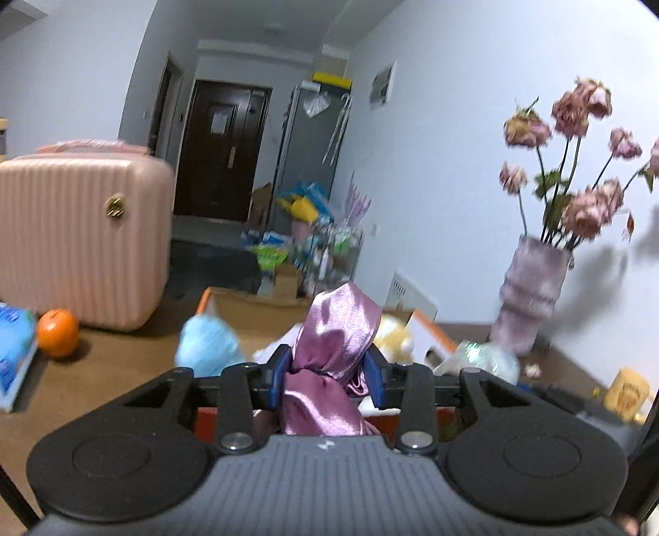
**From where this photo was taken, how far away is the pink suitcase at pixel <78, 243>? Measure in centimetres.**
The pink suitcase at pixel <78, 243> is at a depth of 28.6 centimetres.

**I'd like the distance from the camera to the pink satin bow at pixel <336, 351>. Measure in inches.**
The depth of the pink satin bow at pixel <336, 351> is 5.0 inches.

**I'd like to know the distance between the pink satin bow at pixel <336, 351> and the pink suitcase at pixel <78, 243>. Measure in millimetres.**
Between the pink satin bow at pixel <336, 351> and the pink suitcase at pixel <78, 243>, the distance is 355 millimetres.

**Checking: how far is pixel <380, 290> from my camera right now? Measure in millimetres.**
From the lens, pixel <380, 290> is about 1692 millimetres away.

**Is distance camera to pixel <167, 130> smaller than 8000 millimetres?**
Yep

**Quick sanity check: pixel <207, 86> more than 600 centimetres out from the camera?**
Nope

